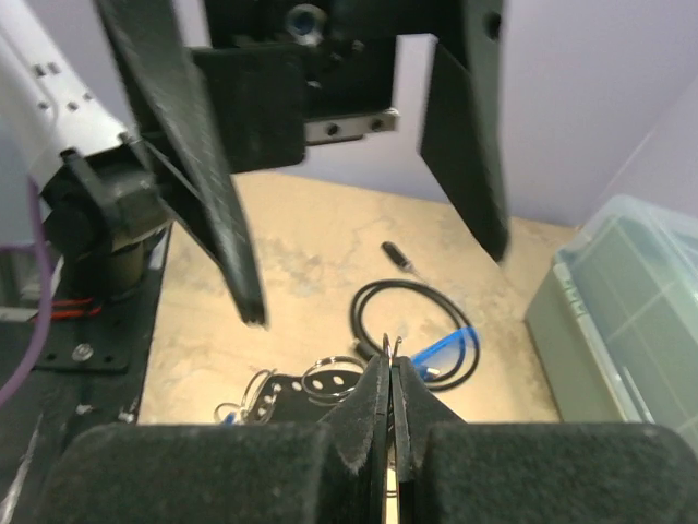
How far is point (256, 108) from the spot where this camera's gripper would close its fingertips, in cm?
10.6

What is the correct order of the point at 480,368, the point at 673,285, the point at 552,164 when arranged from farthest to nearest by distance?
the point at 552,164
the point at 480,368
the point at 673,285

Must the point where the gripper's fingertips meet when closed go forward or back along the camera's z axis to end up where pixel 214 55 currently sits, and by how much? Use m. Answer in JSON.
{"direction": "forward", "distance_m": 0.021}

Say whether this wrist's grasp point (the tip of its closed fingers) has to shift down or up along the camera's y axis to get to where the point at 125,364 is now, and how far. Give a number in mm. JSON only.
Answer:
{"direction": "down", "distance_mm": 58}

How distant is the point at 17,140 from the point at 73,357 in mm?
174

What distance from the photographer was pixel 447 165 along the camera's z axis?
18.3 centimetres

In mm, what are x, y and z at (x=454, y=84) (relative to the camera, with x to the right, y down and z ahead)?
(38, -63, 167)

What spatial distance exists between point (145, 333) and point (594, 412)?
439 mm

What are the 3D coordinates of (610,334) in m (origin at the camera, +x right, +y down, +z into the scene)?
(0.265, 0.074, 0.454)

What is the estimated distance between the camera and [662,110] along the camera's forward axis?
0.758 meters

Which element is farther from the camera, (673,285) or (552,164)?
(552,164)

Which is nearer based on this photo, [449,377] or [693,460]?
[693,460]

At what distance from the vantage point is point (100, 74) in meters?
0.623

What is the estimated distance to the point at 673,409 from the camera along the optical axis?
1.209ft

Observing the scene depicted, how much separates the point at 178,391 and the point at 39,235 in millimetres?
165

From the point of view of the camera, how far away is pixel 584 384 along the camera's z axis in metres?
0.473

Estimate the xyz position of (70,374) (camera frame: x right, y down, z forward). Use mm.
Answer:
(-224, 91, 403)

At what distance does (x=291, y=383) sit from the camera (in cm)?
45.8

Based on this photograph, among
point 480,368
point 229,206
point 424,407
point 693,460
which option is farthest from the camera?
point 480,368

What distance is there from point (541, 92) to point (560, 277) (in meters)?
0.338

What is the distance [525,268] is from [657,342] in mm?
336

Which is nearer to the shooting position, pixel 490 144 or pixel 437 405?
pixel 437 405

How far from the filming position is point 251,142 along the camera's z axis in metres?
0.194

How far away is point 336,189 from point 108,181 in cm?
40.0

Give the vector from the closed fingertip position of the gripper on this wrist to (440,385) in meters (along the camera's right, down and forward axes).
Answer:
(0.086, 0.106, 0.359)

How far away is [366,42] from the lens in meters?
0.191

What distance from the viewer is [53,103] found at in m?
0.368
